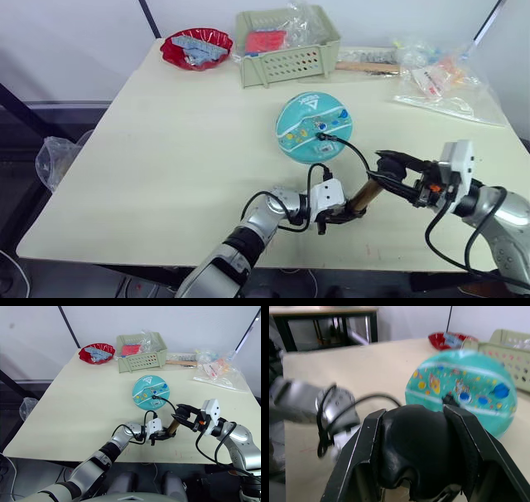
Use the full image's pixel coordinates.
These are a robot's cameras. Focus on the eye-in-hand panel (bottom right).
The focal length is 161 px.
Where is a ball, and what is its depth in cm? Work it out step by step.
Pixel: (464, 387)
Opposite edges: (417, 368), (516, 406)
Size in pixels = √((516 − 417)² + (406 − 368)²) = 106 px
Real size ≈ 15.9 cm
Distance from the camera = focal length × real size ÷ size in pixels = 161 × 15.9 ÷ 106 = 24.2 cm
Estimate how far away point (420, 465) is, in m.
0.063
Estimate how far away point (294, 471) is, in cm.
24.9
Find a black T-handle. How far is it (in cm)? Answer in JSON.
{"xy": [419, 448], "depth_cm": 6.6}
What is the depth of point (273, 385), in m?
0.227
